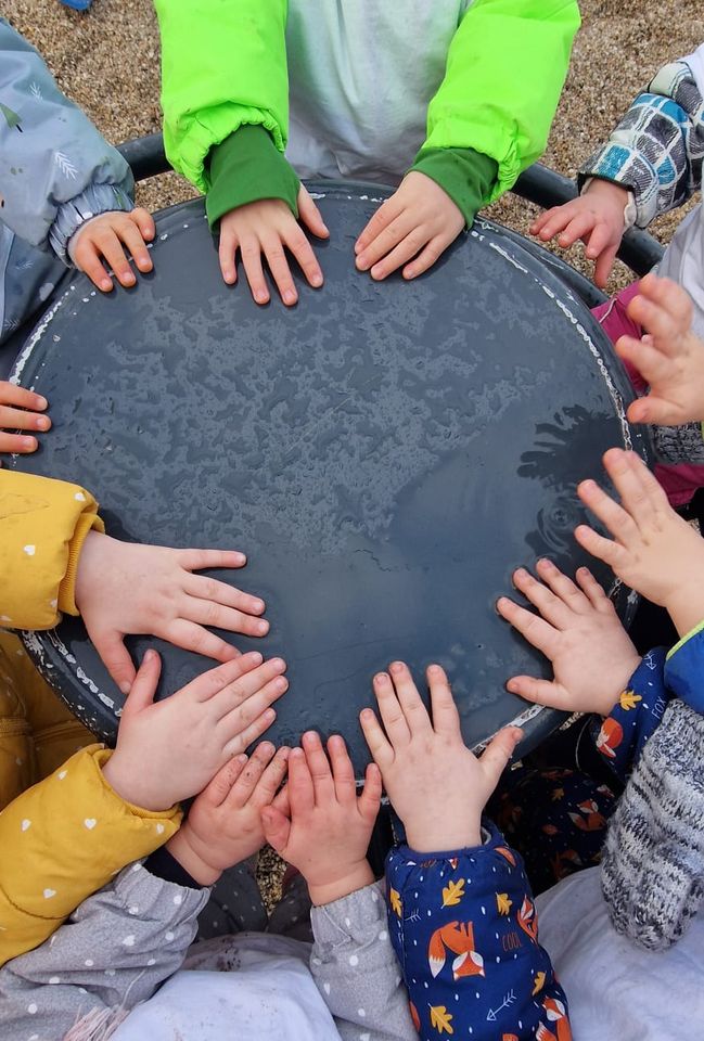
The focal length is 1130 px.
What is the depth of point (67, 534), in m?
0.703
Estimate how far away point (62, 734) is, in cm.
89.2
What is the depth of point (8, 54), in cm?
83.6
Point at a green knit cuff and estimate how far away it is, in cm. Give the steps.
Location: (248, 174)
Endpoints: (205, 198), (282, 154)
Size in the image = √((282 - 205)² + (198 - 154)²) = 89 px
Physical size ≈ 6.0 cm
Distance from the camera = focal length × physical size / size in the image = 1130 × 6.0 / 89 = 76.2 cm
